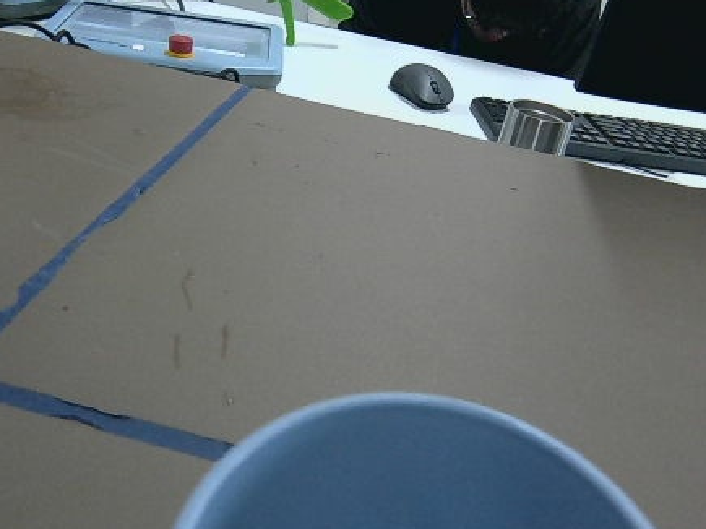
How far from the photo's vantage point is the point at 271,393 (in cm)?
30.4

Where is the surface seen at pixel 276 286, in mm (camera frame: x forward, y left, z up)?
(371, 38, -11)

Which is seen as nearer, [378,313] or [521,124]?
[378,313]

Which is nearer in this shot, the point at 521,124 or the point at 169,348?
the point at 169,348

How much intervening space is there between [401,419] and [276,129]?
0.395 metres

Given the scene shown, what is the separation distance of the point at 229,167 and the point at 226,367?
0.200 meters

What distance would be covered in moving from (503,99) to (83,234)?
82.9 centimetres

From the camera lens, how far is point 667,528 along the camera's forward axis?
283mm

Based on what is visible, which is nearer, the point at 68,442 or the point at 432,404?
the point at 432,404

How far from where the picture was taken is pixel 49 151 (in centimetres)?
45.4

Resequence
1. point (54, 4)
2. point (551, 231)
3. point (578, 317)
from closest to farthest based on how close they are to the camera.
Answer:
point (578, 317) → point (551, 231) → point (54, 4)

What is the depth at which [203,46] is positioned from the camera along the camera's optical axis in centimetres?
94.7

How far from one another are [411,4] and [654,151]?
631 mm

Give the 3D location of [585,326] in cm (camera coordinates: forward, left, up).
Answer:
(39.4, -12.0, -3.2)

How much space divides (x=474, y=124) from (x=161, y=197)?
2.053ft

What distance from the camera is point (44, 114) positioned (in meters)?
0.500

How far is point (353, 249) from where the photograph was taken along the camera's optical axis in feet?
1.377

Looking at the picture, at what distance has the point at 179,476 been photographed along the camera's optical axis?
0.848ft

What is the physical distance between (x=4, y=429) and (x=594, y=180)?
45.7cm

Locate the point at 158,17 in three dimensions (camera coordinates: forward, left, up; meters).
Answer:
(1.031, 0.270, 0.344)

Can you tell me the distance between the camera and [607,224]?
1.682 feet

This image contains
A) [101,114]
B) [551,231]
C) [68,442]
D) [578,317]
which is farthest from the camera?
[101,114]

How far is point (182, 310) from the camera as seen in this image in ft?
1.115
